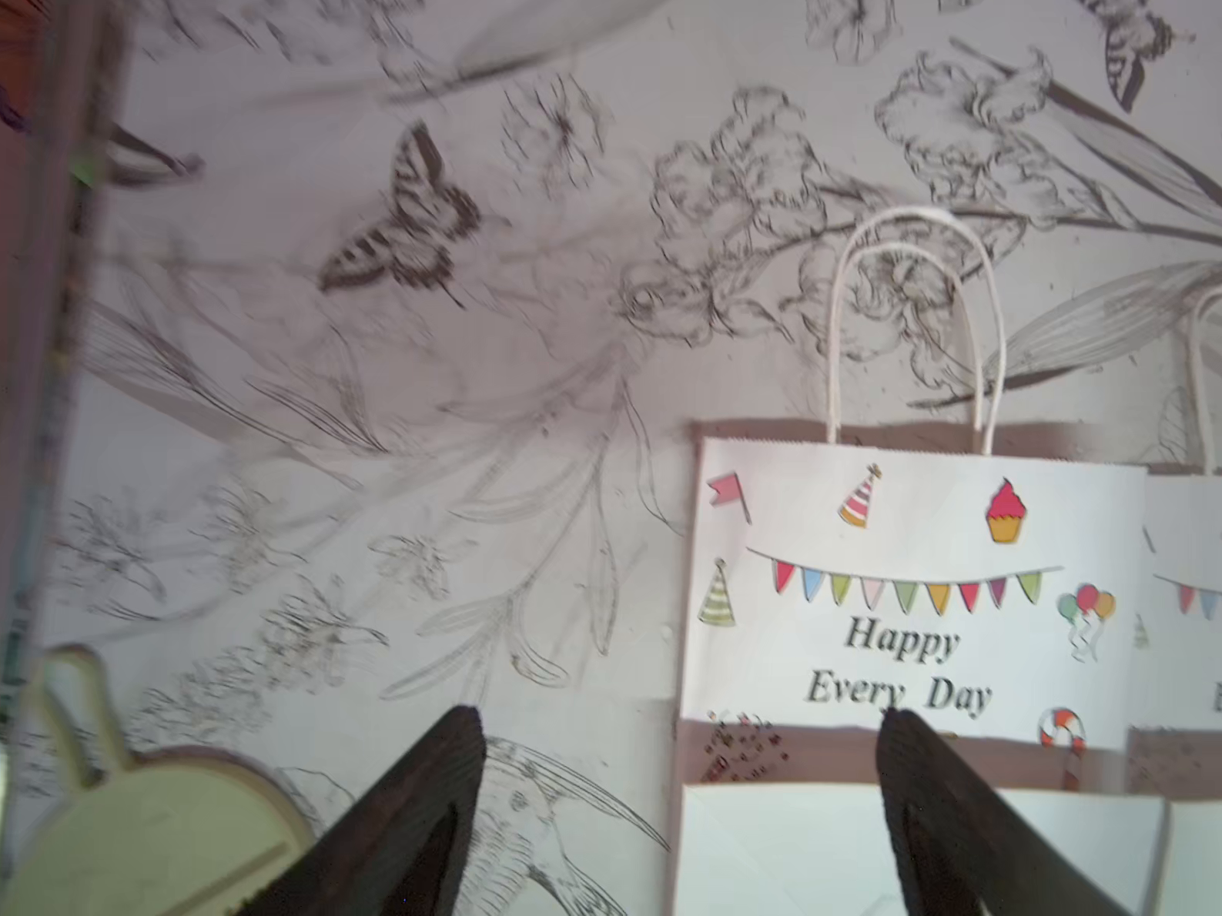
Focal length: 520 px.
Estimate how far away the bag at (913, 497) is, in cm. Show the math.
Physical span ≈ 22.6 cm
Edges: (699, 491), (1142, 505)
Span in the image = √((1142 − 699)² + (505 − 491)²) = 443 px
Depth = focal length × physical span ÷ span in the image = 520 × 22.6 ÷ 443 = 26.5 cm
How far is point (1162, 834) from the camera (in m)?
0.232
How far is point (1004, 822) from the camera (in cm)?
7.0
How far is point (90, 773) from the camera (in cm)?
21.8
